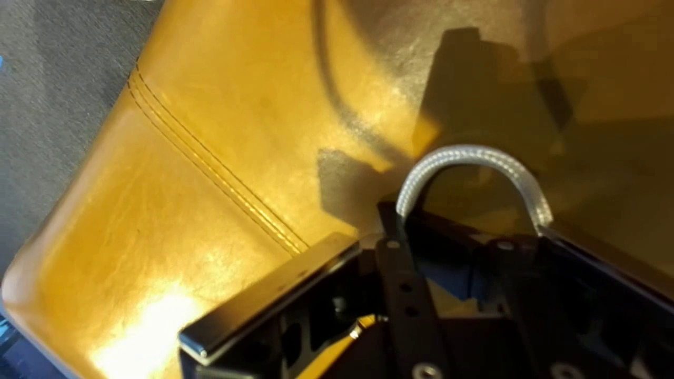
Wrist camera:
the tan leather chair seat at (236, 95) depth (from camera): 0.17 m
farthest of the spot at pixel (79, 92) and the spot at pixel (437, 176): the spot at pixel (79, 92)
the spot at pixel (453, 129) observed depth: 0.14 m
the spot at pixel (303, 331) depth (from camera): 0.11 m
distance camera to the spot at pixel (85, 125): 1.26 m
the spot at pixel (445, 110) distance from viewpoint: 0.14 m
depth reading for the spot at pixel (587, 129): 0.13 m
est. distance the tan leather chair seat at (236, 95) to the spot at pixel (453, 129): 0.09 m
